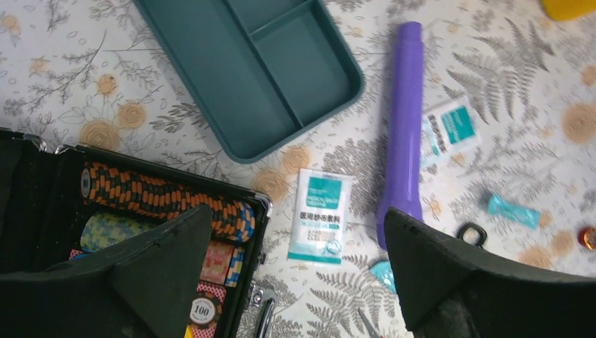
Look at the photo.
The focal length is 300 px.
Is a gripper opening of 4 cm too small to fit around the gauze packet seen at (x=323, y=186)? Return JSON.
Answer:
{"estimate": true}
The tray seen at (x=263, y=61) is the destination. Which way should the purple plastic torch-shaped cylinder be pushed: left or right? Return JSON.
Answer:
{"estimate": "left"}
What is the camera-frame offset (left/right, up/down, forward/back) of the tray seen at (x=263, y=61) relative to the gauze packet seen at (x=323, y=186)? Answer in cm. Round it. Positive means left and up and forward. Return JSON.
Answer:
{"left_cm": 6, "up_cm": 13, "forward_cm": -3}
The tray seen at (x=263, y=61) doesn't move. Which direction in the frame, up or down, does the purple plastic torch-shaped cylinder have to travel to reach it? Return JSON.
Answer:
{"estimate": "up"}
